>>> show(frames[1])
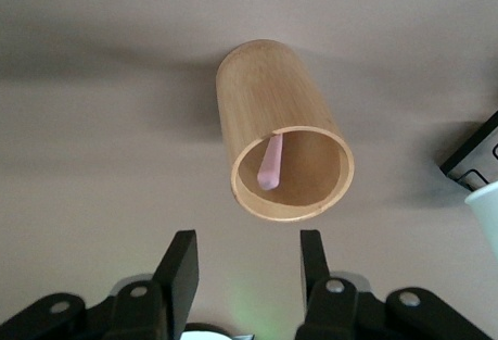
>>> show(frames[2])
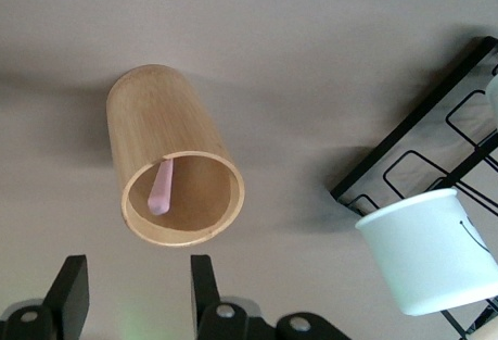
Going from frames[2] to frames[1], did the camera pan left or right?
Left.
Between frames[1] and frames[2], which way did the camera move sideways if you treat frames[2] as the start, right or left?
Left.
